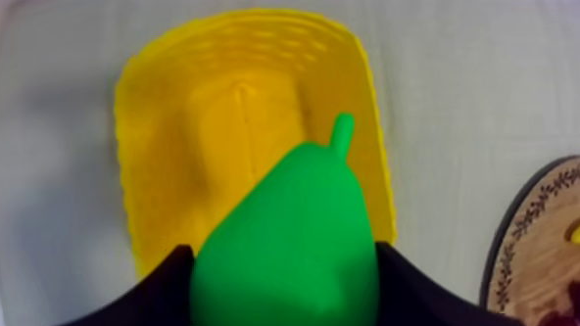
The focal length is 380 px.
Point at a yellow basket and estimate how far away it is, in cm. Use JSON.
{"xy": [236, 88], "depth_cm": 35.9}
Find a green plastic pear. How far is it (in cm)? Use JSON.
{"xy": [284, 287], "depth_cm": 10.5}
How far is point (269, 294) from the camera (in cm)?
10.5
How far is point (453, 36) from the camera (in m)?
0.380
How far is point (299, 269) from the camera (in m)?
0.106
